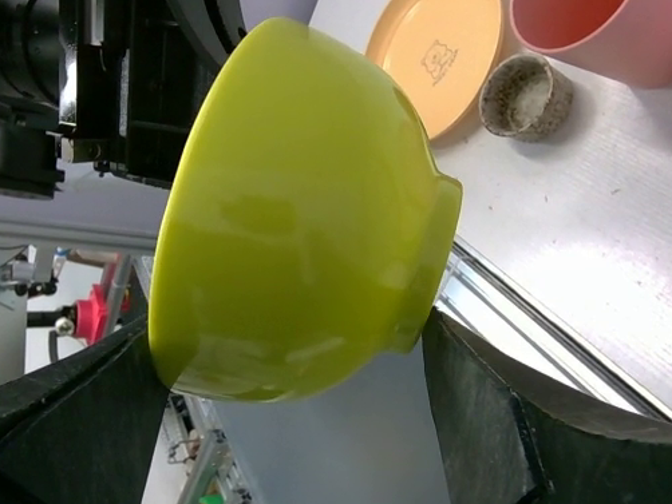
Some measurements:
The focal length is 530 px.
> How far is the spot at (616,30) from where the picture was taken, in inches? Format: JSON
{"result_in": 12.3}
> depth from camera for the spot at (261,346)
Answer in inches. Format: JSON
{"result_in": 4.5}
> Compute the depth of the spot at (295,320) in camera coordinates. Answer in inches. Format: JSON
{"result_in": 4.4}
